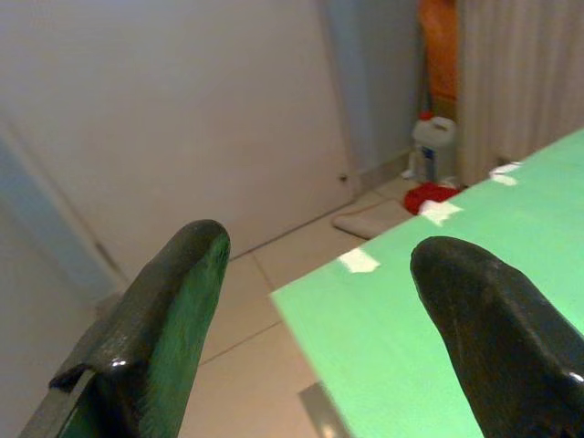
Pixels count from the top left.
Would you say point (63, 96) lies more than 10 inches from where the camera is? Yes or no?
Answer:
Yes.
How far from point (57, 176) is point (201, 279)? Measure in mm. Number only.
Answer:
1038
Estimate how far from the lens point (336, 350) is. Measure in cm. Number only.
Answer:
36.1
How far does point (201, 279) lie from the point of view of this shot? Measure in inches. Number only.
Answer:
3.2
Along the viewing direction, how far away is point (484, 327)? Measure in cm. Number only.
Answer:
7.0
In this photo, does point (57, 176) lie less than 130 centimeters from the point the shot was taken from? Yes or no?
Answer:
Yes.
